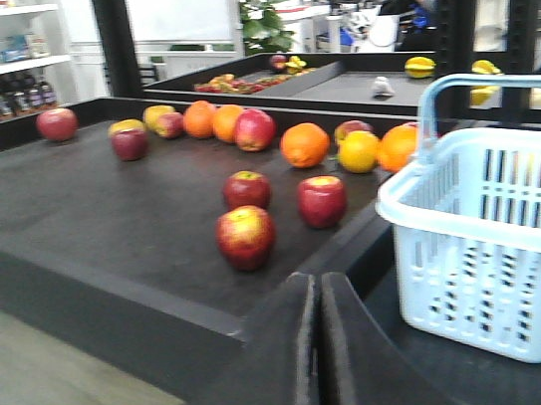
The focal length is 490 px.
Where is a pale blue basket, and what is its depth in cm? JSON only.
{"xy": [503, 234], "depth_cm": 40.4}
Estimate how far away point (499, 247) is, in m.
0.425
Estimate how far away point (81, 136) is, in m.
1.405
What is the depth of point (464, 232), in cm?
42.2
